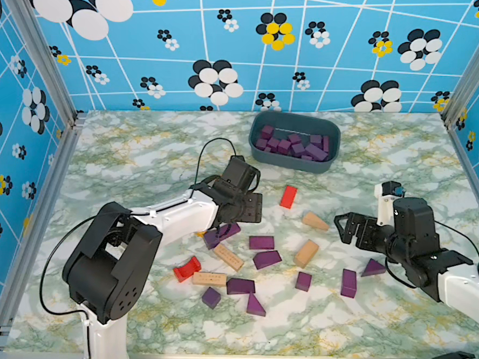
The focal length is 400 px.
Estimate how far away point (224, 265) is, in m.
0.927
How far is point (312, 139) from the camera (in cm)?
113.2
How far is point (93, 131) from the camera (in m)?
1.192
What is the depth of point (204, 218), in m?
0.657
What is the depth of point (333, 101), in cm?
124.2
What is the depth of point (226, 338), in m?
0.824
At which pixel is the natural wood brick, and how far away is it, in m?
(308, 250), 0.929 m
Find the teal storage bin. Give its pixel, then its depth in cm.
(298, 143), 112.3 cm
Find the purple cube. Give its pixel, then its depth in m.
(304, 280), 0.880 m
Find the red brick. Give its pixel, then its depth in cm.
(288, 194), 104.4 cm
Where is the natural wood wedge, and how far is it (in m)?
(310, 219), 0.977 m
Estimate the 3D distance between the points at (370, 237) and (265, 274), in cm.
25.9
